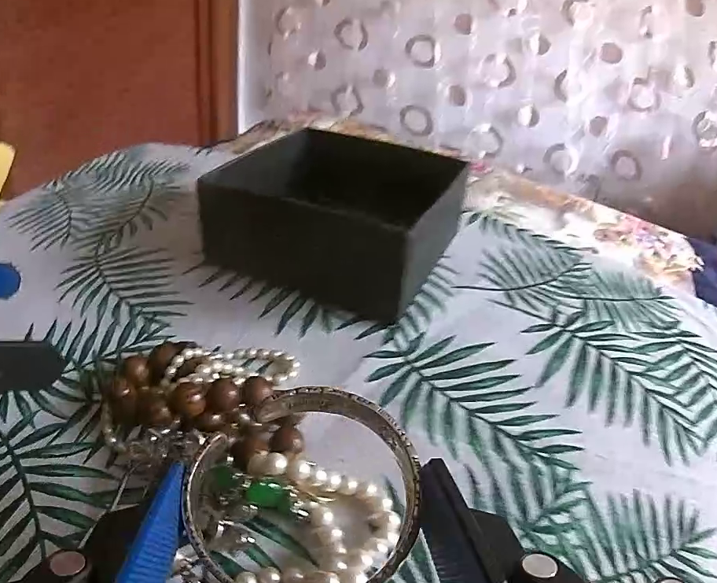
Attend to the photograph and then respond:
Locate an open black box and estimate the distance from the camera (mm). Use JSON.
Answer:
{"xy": [335, 220], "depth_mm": 235}

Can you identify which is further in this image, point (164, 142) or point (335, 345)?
point (164, 142)

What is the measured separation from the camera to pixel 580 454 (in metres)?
0.20

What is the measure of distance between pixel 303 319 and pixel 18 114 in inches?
35.68

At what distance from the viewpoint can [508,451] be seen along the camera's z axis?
193 millimetres

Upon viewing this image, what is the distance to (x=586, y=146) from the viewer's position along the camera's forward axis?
183.7cm

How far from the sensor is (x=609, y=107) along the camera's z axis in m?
1.71

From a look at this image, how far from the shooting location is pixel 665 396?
231mm

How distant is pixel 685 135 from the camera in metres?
1.61

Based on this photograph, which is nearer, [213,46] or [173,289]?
[173,289]

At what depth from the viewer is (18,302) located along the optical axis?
24.5 centimetres

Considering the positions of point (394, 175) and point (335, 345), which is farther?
point (394, 175)

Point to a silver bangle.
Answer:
(397, 441)

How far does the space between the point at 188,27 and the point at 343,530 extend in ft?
4.50

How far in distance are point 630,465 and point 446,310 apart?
0.13 meters

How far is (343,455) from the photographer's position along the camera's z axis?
185 millimetres

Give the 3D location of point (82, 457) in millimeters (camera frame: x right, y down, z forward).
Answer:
(-113, 66, 167)

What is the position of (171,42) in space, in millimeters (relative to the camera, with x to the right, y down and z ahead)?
(-475, -689, 1115)

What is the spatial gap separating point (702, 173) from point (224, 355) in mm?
2166
